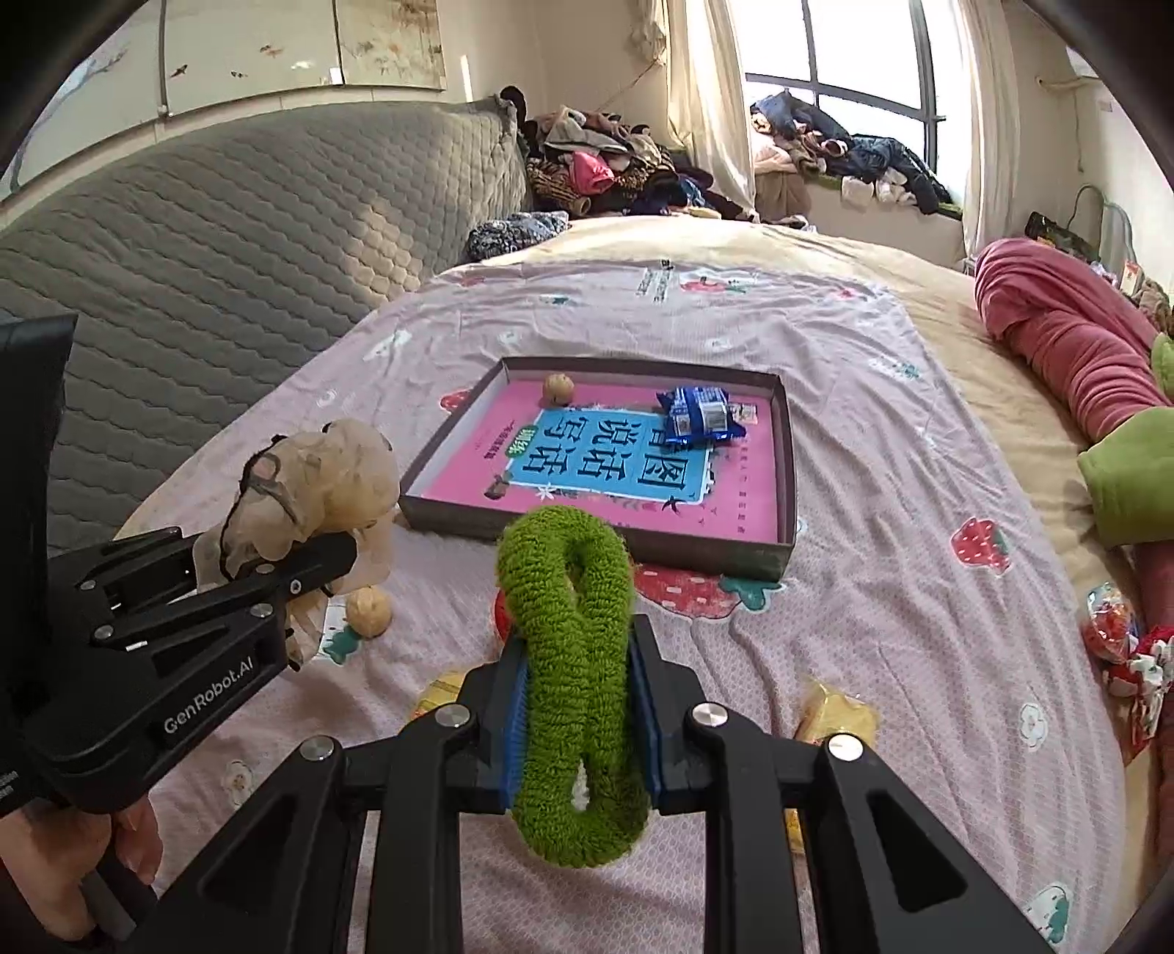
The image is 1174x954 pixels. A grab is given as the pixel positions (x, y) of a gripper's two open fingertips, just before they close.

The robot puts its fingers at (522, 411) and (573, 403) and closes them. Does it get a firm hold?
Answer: No

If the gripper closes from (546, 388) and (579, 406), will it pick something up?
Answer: Yes

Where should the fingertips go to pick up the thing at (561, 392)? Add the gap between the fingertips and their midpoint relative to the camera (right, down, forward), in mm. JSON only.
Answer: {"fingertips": [[534, 401], [585, 393]], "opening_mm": 52, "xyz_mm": [-24, -118, 452]}

